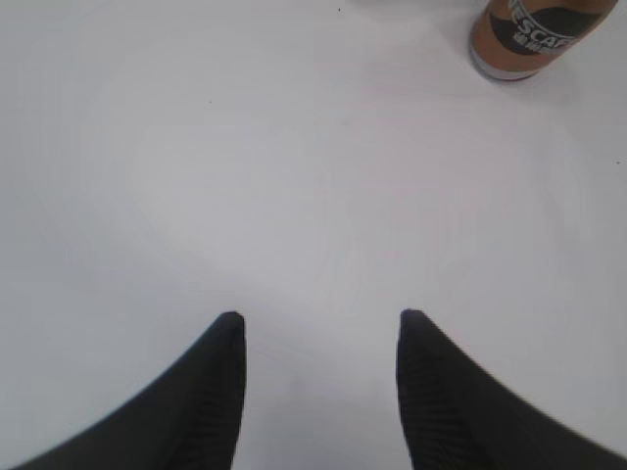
the point at x=474, y=420 depth (from camera) (meters)	0.07
range to the point at x=156, y=216 (meters)	0.30
true distance the point at x=419, y=303 to the point at x=409, y=275 (meters)	0.02
